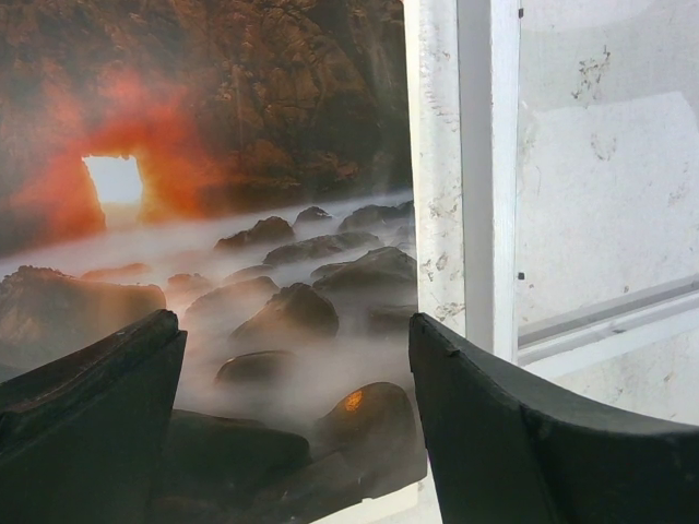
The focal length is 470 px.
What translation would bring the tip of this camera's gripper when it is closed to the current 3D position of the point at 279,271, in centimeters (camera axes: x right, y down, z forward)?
(-1.8, -1.4, 9.3)

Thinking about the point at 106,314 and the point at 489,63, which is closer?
the point at 106,314

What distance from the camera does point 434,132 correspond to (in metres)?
0.27

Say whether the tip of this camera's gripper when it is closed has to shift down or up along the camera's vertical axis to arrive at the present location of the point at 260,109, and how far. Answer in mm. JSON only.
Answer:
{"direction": "up", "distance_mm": 90}

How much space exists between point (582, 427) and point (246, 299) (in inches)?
7.55

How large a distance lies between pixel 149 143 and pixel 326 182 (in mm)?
87

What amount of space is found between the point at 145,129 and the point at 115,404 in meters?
0.14

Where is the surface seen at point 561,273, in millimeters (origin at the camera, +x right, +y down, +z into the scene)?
(144, 8, 335)

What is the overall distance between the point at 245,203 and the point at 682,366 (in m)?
0.40

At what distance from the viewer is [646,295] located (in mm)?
379

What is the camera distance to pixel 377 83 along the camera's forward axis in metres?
0.24

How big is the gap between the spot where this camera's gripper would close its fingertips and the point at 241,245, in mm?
93

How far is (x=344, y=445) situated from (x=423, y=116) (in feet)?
0.64

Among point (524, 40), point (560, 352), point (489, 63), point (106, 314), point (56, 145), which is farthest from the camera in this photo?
point (560, 352)

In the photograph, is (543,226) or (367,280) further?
(543,226)

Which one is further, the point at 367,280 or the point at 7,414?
the point at 367,280

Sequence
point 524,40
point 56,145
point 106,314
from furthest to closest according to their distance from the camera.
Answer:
point 524,40 → point 106,314 → point 56,145

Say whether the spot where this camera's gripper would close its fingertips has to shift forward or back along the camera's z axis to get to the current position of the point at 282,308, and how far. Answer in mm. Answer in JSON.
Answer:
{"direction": "forward", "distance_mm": 98}

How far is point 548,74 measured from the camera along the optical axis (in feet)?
0.96

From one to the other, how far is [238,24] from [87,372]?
0.18m

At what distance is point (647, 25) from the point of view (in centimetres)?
32.0

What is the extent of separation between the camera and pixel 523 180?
30.3cm

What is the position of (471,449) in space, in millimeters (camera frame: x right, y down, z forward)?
(23, 36, 92)

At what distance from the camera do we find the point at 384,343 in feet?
0.92

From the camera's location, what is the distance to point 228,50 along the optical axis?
0.21m

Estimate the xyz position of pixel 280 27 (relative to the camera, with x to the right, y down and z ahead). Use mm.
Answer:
(-32, -108, 216)

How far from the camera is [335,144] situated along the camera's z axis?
0.24 m
